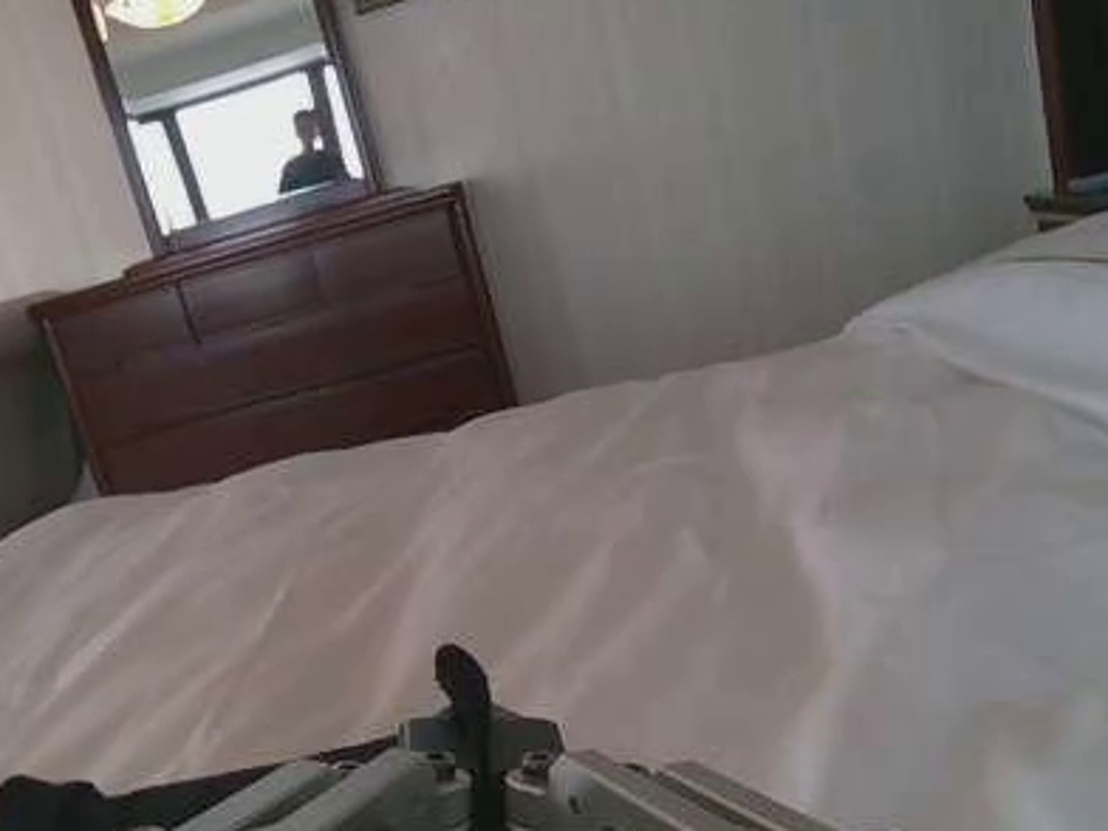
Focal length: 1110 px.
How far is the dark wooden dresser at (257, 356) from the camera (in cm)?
290.9
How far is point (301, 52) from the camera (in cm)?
307.8
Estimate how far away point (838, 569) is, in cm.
65.4
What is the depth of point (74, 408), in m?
2.937
